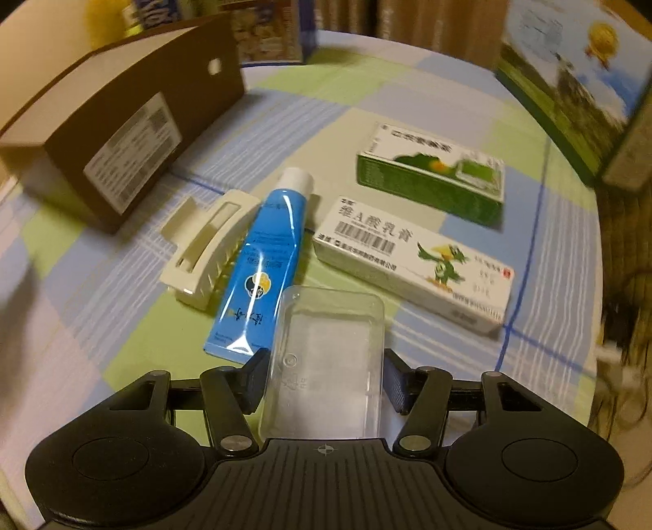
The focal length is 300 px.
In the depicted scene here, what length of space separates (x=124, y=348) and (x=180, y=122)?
0.733 ft

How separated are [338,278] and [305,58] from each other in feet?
1.253

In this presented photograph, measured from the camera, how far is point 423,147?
0.715 ft

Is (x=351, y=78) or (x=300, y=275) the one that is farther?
(x=351, y=78)

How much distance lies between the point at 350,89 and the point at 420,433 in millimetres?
380

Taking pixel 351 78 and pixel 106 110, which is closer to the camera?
pixel 106 110

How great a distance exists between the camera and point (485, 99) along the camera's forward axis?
0.323 meters

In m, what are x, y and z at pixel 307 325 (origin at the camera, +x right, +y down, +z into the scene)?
(-0.008, 0.021, 0.144)

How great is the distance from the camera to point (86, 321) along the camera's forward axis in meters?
0.189

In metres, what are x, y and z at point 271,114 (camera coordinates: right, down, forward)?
(-0.061, -0.188, 0.303)

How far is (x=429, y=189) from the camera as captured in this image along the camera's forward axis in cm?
21.4

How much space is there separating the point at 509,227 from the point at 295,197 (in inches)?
6.84

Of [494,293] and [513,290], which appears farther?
[513,290]

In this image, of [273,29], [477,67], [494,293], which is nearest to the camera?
[494,293]

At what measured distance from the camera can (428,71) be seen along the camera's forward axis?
14.28 inches

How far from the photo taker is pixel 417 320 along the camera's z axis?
184mm

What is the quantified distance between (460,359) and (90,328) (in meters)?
0.269

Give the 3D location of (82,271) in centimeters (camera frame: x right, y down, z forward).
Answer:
(-22.1, -0.9, 21.3)

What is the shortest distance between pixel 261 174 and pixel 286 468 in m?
0.247

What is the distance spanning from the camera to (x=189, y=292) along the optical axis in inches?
6.75

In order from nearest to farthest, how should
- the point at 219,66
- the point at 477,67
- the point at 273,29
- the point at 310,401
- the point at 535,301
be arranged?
the point at 310,401
the point at 535,301
the point at 219,66
the point at 273,29
the point at 477,67

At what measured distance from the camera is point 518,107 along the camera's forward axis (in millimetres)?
319

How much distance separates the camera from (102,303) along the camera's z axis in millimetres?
197
